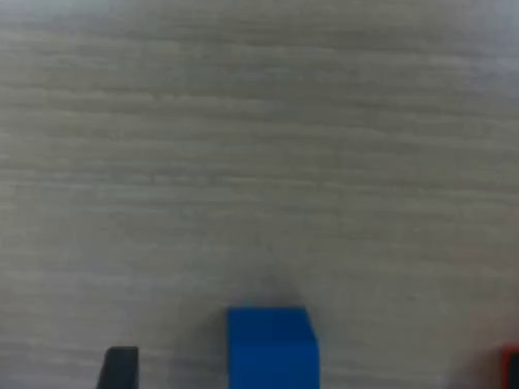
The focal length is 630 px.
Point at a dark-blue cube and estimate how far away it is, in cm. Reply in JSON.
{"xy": [270, 340], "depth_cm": 18.4}
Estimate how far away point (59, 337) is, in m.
0.21
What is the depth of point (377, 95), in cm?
19.7
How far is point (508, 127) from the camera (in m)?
0.20
